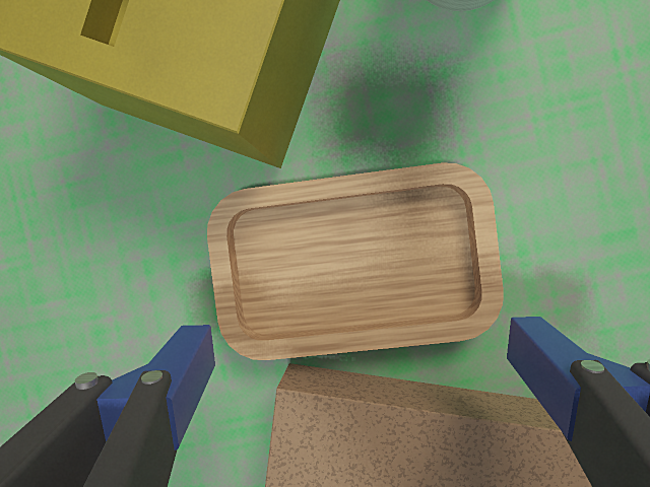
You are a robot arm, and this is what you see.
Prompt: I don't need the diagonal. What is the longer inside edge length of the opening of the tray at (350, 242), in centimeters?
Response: 9.6

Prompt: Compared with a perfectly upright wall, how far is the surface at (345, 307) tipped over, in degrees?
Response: 90

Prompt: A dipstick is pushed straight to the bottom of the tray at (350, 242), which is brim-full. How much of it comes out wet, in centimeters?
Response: 1.0

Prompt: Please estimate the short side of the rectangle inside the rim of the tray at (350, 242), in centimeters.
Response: 5.3

